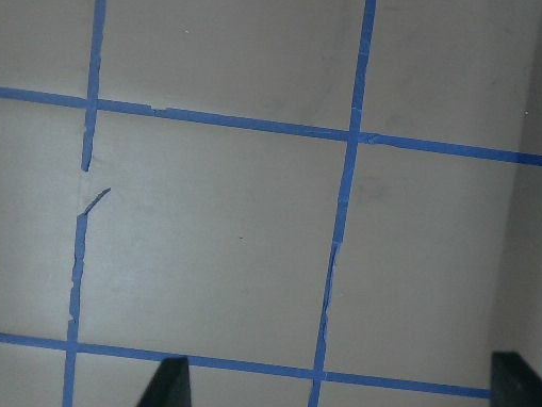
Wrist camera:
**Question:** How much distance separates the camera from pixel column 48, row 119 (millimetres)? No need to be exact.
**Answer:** around 472 mm

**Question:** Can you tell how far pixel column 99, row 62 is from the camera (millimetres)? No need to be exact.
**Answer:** around 460 mm

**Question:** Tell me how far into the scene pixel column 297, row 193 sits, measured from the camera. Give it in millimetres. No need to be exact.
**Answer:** around 471 mm

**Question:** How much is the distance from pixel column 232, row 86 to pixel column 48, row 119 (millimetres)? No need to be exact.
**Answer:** around 175 mm

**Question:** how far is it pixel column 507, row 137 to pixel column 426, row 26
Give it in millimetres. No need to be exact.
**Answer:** around 131 mm

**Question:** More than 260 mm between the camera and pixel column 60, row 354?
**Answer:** yes

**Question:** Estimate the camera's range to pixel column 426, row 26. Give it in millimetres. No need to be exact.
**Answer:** around 439 mm

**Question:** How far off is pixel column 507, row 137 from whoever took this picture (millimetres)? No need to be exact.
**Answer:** around 452 mm

